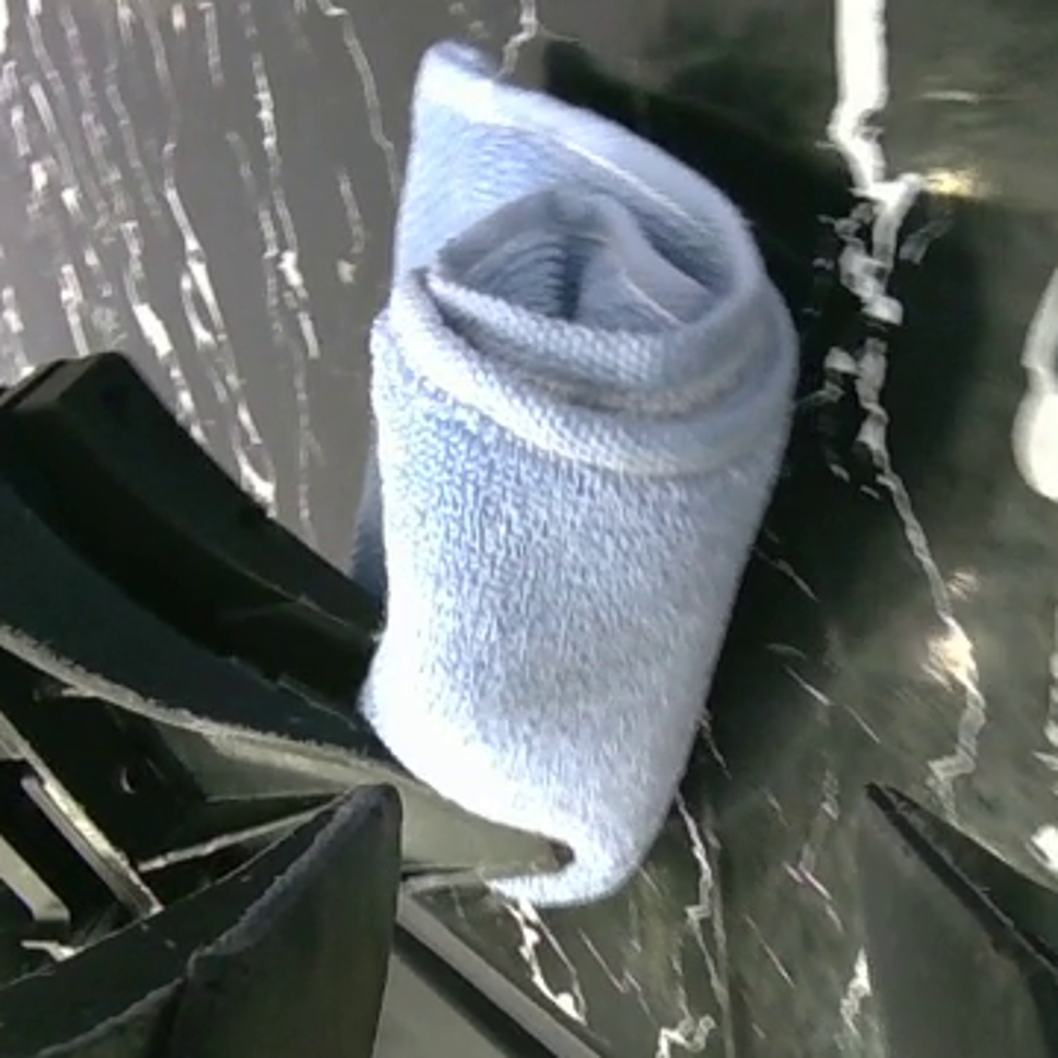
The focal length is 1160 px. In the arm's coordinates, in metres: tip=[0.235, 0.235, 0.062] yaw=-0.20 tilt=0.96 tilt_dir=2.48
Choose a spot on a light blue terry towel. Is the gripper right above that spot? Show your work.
Light blue terry towel: pixel (583, 339)
Going straight down, the gripper lands at: (888, 686)
Error right in the picture ≈ -0.022 m
Error up in the picture ≈ 0.055 m
Picture right, in the arm's axes = (cos(yaw), sin(yaw)) = (cos(-0.20), sin(-0.20)) = (0.980, -0.199)
Picture up, in the arm's axes = (-sin(yaw), cos(yaw)) = (0.199, 0.980)
Move = error right · picture right + error up · picture up = -0.022 · (0.980, -0.199) + 0.055 · (0.199, 0.980) = (-0.011, 0.058) m
Target = tip + move = (0.235, 0.235) + (-0.011, 0.058) = (0.224, 0.293) m
Distance to move = √((-0.011)² + 0.058²) = 0.059 m
Lined up (within 0.02 m)? 0.059 ≥ 0.02, so no
